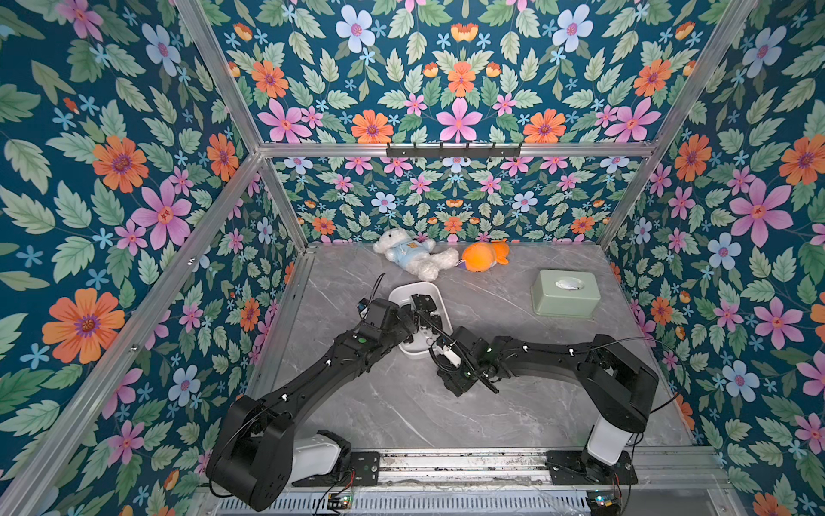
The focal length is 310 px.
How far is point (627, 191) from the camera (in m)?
1.059
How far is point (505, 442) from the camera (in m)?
0.797
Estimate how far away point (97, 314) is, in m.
0.526
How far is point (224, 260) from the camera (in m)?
0.847
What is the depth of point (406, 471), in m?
0.758
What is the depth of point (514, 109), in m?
0.873
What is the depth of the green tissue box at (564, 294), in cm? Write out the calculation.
Edge pixels: (563, 317), (566, 270)
True size ≈ 15.5 cm
Size in the image = sqrt((566 - 563)^2 + (317 - 270)^2) = 47 px
Depth = focal length * true size / size in the image = 310 * 15.5 / 47 = 102.2 cm
